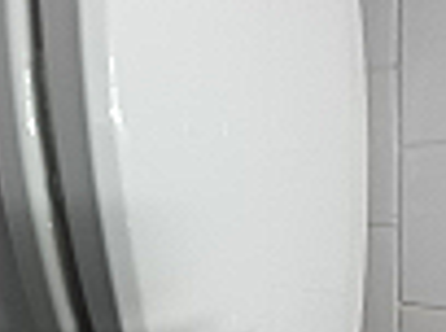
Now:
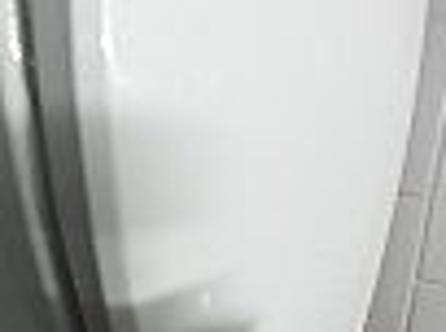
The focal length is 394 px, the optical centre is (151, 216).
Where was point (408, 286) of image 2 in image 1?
[393, 309]
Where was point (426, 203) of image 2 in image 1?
[395, 232]
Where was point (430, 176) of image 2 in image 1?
[394, 207]
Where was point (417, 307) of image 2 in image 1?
[405, 331]
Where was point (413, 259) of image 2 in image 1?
[393, 285]
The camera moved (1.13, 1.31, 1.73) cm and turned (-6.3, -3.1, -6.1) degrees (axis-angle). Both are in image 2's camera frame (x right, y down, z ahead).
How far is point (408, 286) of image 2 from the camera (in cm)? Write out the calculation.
Same point in image 1: (393, 309)
Lens distortion: small
Corrected for the turn = (393, 309) rotated by (6.3, 3.1, 6.1) degrees = (408, 293)
Disparity in y = 293 − 286 = 7 px, too small to triangulate
Depth by eye ≈ 39.8 cm
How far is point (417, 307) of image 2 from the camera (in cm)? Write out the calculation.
Same point in image 1: (405, 331)
Lens distortion: small
Corrected for the turn = (405, 331) rotated by (6.3, 3.1, 6.1) degrees = (416, 316)
Disparity in y = 316 − 307 = 9 px, too small to triangulate
Depth by eye ≈ 39.3 cm
